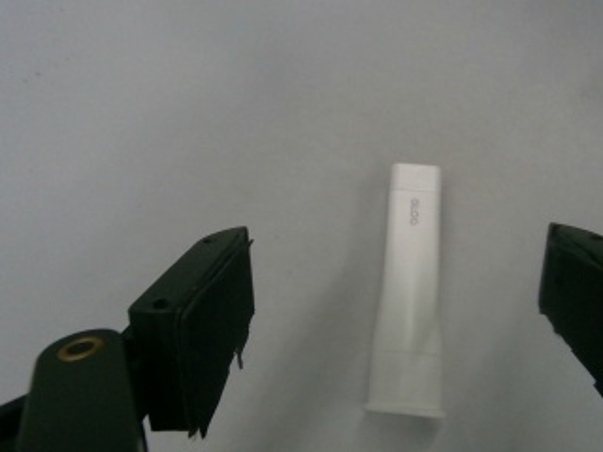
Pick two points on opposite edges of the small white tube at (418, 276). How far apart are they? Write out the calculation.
Actual span: about 8.8 cm
Edge pixels: (404, 412), (430, 167)
Span in the image = sqrt((430 - 404)^2 + (412 - 167)^2) = 246 px
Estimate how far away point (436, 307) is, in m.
0.14
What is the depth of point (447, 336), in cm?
15.6
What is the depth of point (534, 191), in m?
0.18
